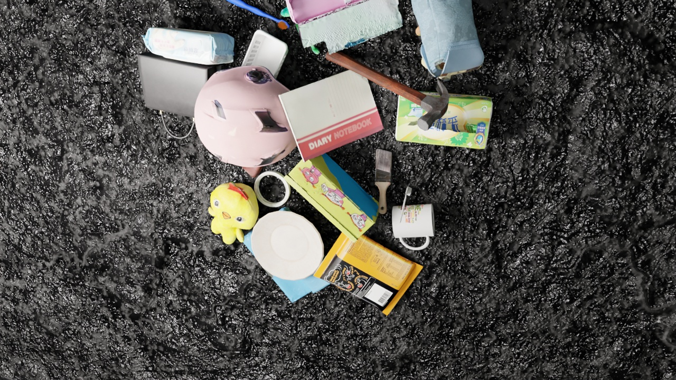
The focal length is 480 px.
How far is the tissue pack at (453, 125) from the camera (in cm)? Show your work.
Edges: (396, 115), (490, 123)
Actual size across the line of sight: about 19.5 cm
Size in pixels = sqrt((490 - 396)^2 + (123 - 115)^2) = 94 px
Depth = focal length * actual size / size in pixels = 480 * 19.5 / 94 = 99.6 cm
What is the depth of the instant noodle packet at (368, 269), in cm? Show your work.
Edges: (330, 249), (406, 290)
Actual size across the line of sight: about 21.4 cm
Size in pixels = sqrt((406 - 330)^2 + (290 - 249)^2) = 86 px
Depth = focal length * actual size / size in pixels = 480 * 21.4 / 86 = 119.4 cm
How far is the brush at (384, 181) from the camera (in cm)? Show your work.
Edges: (383, 149), (382, 214)
Actual size across the line of sight: about 15.0 cm
Size in pixels = sqrt((383 - 382)^2 + (214 - 149)^2) = 65 px
Depth = focal length * actual size / size in pixels = 480 * 15.0 / 65 = 110.8 cm
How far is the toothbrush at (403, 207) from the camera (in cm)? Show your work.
Edges: (411, 187), (401, 217)
Actual size across the line of sight: about 6.8 cm
Size in pixels = sqrt((411 - 401)^2 + (217 - 187)^2) = 32 px
Depth = focal length * actual size / size in pixels = 480 * 6.8 / 32 = 102.0 cm
